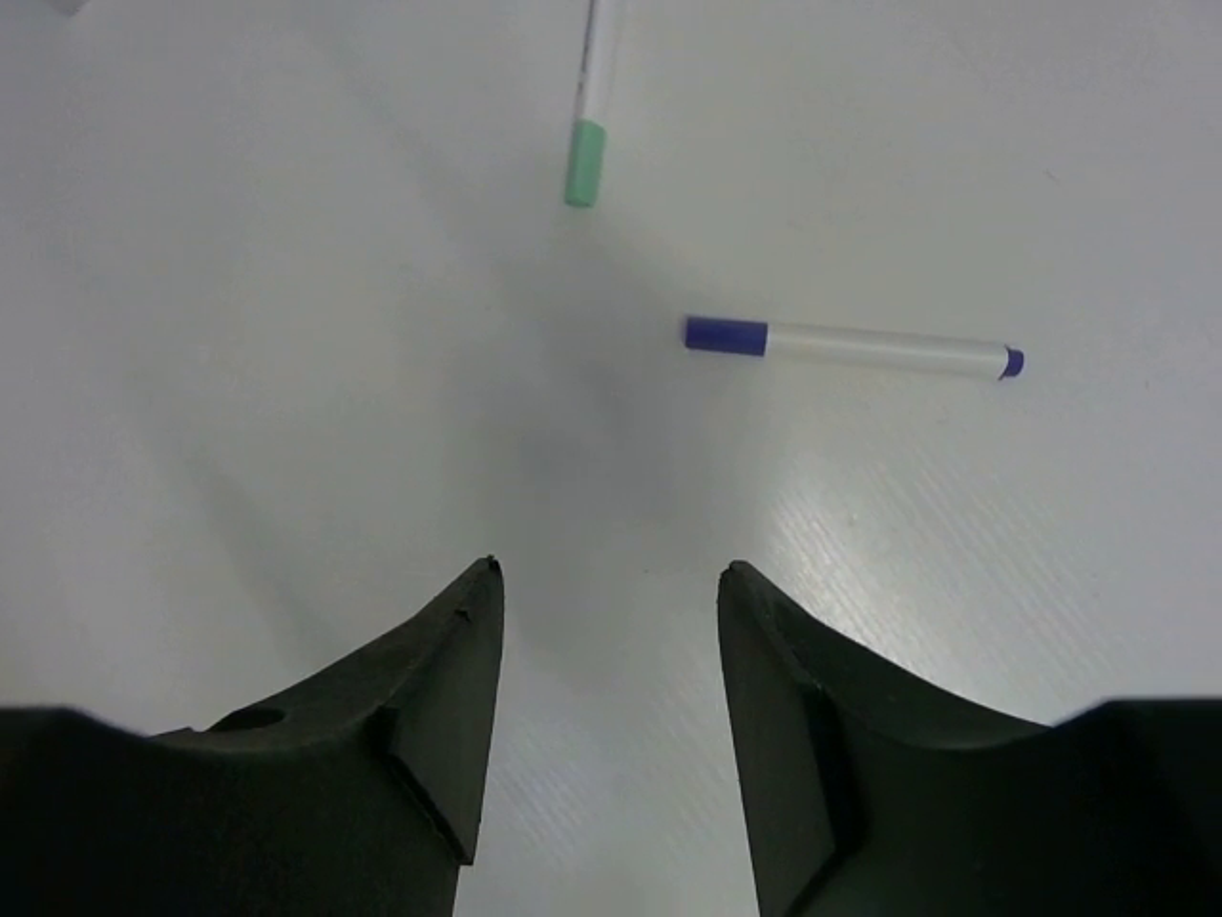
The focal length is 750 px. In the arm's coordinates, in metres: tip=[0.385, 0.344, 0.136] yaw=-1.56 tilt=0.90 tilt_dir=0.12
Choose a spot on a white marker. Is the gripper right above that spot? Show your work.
White marker: at (722, 335)
Spot straight below the gripper: (665, 535)
Error right in the picture ≈ 0.023 m
Error up in the picture ≈ 0.076 m
Picture right, in the arm's axes = (cos(yaw), sin(yaw)) = (cos(-1.56), sin(-1.56)) = (0.011, -1.000)
Picture up, in the arm's axes = (-sin(yaw), cos(yaw)) = (1.000, 0.011)
Move = error right * picture right + error up * picture up = 0.023 * (0.011, -1.000) + 0.076 * (1.000, 0.011) = (0.076, -0.022) m
Goal = tip + move = (0.385, 0.344) + (0.076, -0.022) = (0.461, 0.322) m
Distance to move = sqrt(0.076^2 + (-0.022)^2) = 0.079 m
Lined up (within 0.02 m)? 0.079 >= 0.02, so no
